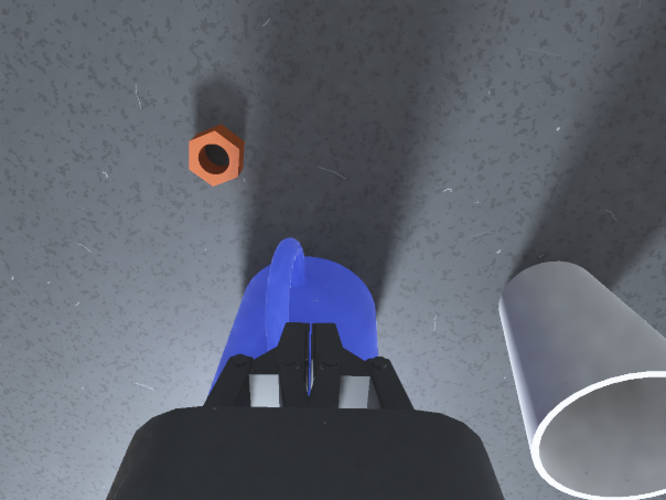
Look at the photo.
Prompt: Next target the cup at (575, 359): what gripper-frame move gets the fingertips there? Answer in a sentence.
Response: For the tool tip to get to the cup at (575, 359), move it 0.111 metres to the right, 0.024 metres down and 0.020 metres forward.

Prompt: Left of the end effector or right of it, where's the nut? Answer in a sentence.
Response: Relative to my fingers, the nut is on my left.

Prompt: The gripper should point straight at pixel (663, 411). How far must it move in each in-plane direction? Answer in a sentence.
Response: The in-plane displacement between the gripper axis and pixel (663, 411) amounts to 0.168 metres to the right and 0.064 metres down.

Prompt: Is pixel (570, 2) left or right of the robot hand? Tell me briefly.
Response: To grasp pixel (570, 2), the jaws have to slide right.

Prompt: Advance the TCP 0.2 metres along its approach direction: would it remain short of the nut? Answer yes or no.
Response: no

